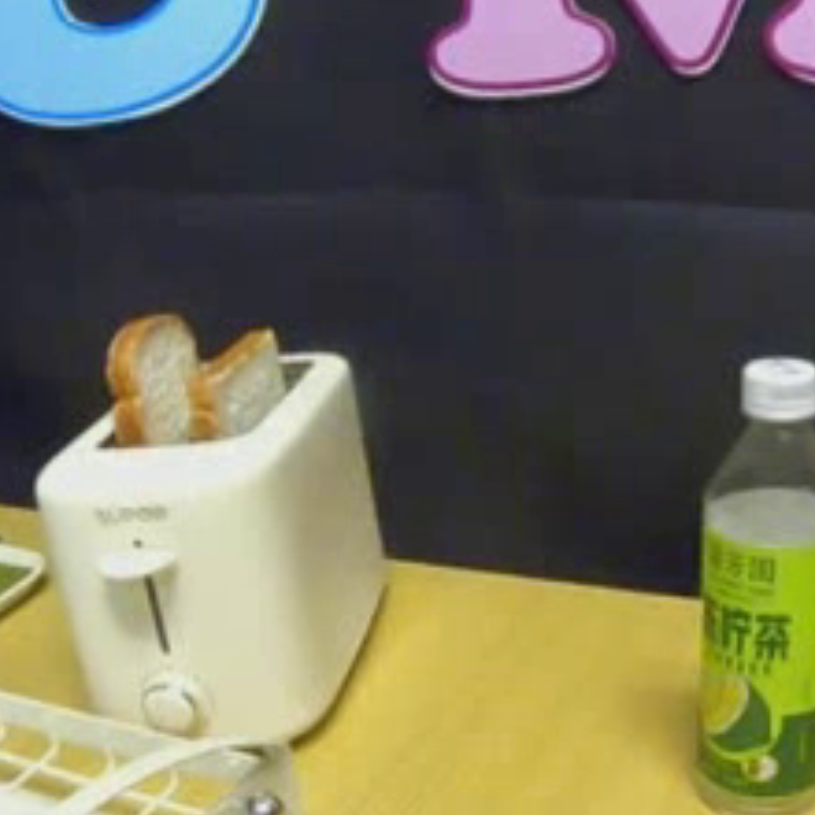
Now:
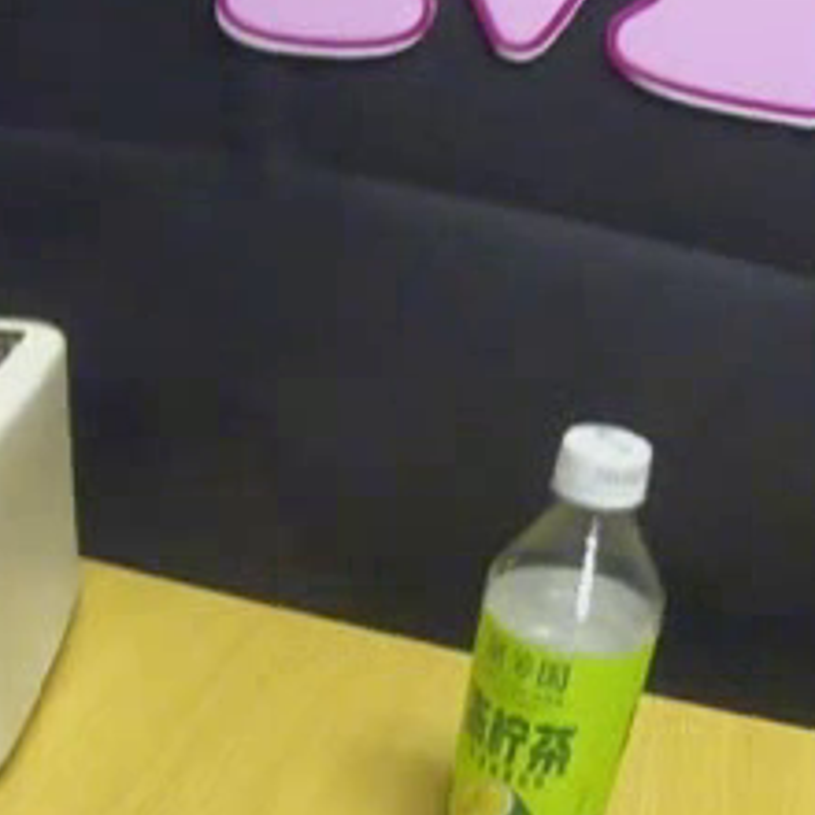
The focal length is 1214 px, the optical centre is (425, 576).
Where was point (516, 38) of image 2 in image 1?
[688, 56]
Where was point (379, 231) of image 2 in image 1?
[609, 241]
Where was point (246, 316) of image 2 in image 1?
[509, 330]
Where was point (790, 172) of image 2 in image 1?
out of view
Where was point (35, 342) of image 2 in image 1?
[323, 367]
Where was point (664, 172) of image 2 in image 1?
out of view
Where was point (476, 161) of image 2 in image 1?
[677, 169]
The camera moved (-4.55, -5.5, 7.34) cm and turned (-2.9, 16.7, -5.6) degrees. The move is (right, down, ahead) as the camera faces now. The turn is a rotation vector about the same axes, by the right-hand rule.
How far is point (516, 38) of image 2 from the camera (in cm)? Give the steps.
In image 1: (688, 56)
Lens distortion: too large to triangulate
Estimated depth ~ 55.5 cm
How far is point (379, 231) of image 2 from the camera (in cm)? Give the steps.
In image 1: (609, 241)
Lens distortion: too large to triangulate
Estimated depth ~ 61.8 cm
